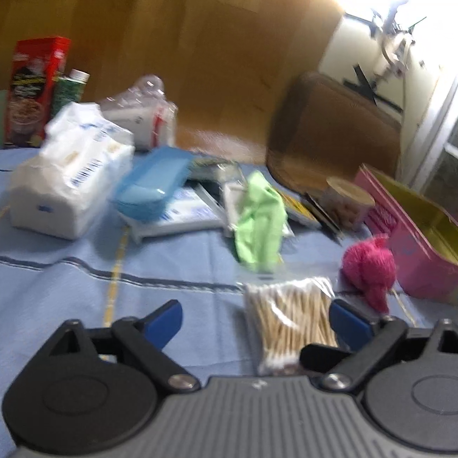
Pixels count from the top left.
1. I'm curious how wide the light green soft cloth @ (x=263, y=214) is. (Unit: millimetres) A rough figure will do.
47
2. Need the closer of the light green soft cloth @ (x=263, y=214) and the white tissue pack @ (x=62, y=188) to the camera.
white tissue pack
